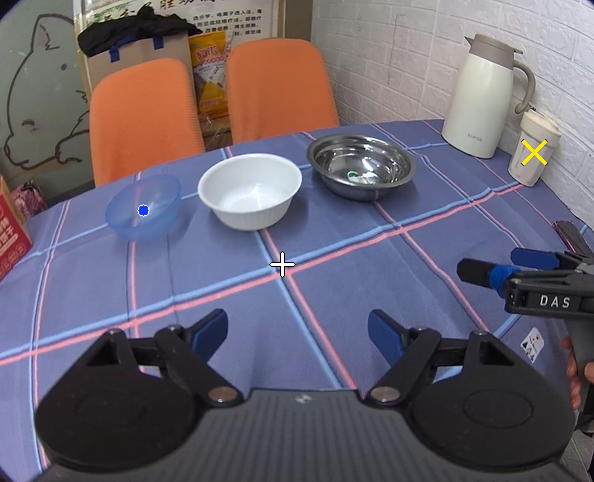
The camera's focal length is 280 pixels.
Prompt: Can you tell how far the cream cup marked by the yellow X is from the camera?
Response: I'd say 359 mm.

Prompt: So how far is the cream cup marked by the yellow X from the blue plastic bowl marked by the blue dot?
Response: Estimated: 652 mm.

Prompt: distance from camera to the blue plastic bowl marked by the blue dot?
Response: It's 315 mm away.

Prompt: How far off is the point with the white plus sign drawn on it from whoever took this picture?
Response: Roughly 271 mm.

